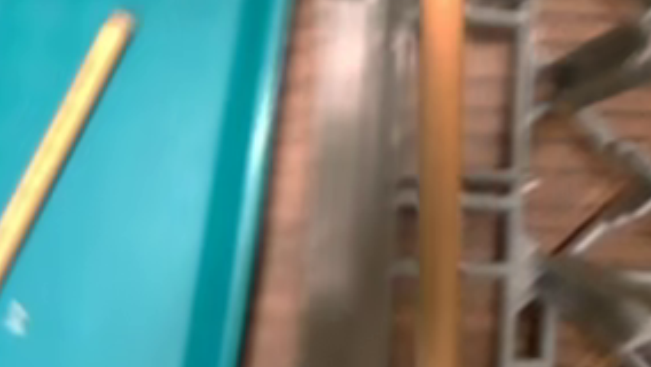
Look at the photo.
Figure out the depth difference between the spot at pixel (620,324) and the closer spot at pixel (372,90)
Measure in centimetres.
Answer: ~8.2 cm.
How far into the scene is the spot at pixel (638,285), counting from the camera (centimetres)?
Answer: ~20.4 cm.
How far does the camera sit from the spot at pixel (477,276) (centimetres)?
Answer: ~21.0 cm.
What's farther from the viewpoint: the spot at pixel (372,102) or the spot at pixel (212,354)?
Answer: The spot at pixel (212,354).
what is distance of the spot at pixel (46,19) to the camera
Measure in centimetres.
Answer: ~22.8 cm.
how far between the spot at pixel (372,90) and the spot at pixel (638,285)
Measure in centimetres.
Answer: ~12.4 cm.
